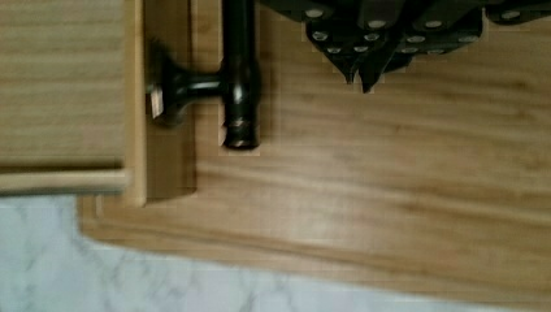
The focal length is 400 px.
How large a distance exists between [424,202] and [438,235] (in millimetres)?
28

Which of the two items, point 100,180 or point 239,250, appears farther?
point 239,250

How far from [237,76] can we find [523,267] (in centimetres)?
25.8

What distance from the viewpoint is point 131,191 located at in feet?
0.751

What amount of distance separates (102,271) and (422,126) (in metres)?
0.298

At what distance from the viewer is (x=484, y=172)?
0.312 meters

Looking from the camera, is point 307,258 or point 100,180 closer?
point 100,180

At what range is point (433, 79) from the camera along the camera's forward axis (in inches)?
12.52

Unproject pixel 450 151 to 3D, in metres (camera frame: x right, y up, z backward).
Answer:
(0.132, 0.000, -0.315)

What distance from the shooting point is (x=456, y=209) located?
1.026 ft

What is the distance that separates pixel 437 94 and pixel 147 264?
0.920 feet

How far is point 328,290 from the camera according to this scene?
0.334 metres

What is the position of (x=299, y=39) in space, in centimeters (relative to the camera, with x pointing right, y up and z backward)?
(1.5, 9.2, -32.8)

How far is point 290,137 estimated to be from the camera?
1.070ft

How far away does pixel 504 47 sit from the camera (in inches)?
12.36

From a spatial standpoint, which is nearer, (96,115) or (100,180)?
(100,180)

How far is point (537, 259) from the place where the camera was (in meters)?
0.306

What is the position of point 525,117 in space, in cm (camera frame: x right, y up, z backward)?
(18.8, 2.6, -31.1)

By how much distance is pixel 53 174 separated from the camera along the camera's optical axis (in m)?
0.241

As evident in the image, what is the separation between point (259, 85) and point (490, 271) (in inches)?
8.92
